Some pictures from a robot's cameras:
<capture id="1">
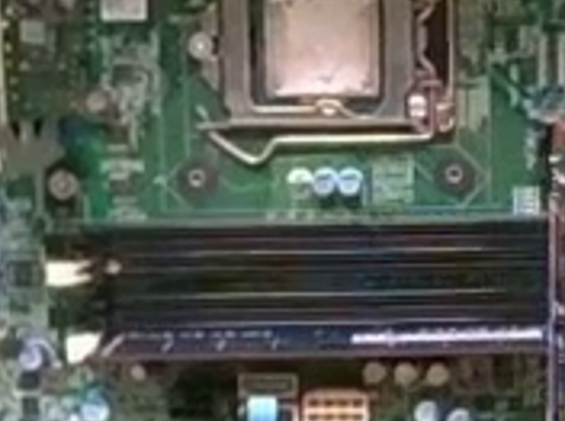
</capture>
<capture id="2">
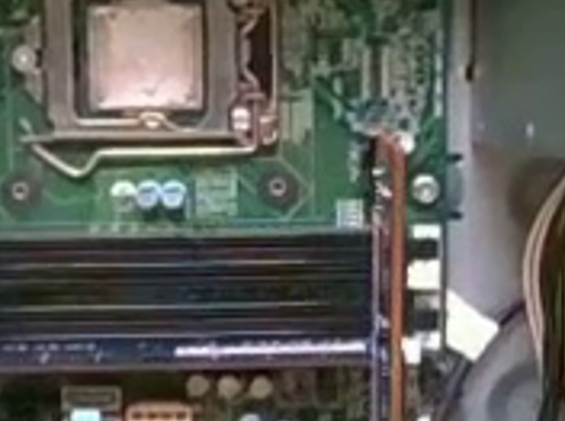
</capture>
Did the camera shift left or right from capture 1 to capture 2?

right

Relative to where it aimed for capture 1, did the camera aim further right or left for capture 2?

right

